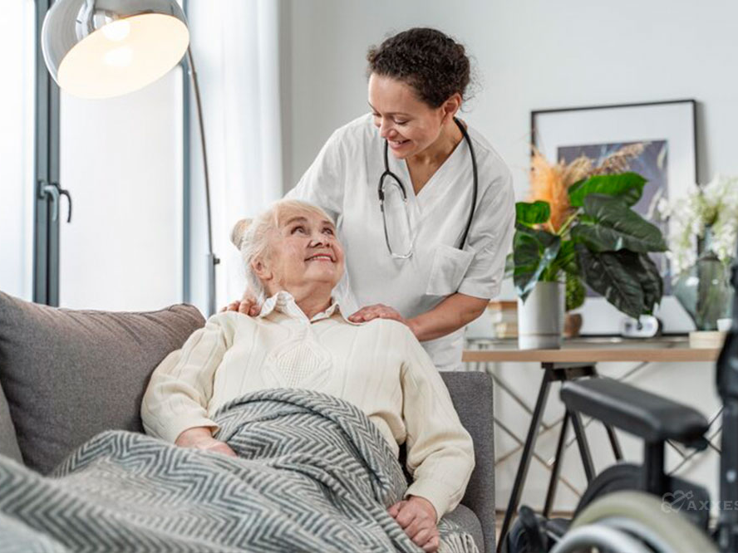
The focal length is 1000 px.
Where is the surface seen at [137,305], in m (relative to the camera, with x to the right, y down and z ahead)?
(-0.81, 0.10, 3.53)

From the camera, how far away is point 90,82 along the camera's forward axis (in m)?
2.17

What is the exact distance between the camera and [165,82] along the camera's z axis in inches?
148

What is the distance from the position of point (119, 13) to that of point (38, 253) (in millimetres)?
1057

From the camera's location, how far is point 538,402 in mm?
3172

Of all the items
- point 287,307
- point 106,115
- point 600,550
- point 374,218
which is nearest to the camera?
point 600,550

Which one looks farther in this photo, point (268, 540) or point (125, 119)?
point (125, 119)

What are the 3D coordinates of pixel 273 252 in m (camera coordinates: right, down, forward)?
(-0.19, -0.05, 2.04)

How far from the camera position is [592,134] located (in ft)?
13.0

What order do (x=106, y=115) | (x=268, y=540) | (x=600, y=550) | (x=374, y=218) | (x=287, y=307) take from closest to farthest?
(x=600, y=550), (x=268, y=540), (x=287, y=307), (x=374, y=218), (x=106, y=115)

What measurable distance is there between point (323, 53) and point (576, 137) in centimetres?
115

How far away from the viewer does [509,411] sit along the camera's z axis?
4.00 meters

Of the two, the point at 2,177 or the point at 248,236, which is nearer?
the point at 248,236

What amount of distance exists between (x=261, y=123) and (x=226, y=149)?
195 millimetres

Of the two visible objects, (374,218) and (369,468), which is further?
(374,218)

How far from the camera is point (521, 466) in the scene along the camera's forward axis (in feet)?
10.4

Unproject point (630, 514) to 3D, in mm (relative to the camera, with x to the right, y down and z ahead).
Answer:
(216, 197, 824)

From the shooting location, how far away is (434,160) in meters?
2.40

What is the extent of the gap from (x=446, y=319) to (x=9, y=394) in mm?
1041

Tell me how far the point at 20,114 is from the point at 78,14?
907 mm

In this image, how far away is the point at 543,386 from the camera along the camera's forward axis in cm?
316

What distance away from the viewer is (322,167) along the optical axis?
2.41 meters

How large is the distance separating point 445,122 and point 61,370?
1079 millimetres
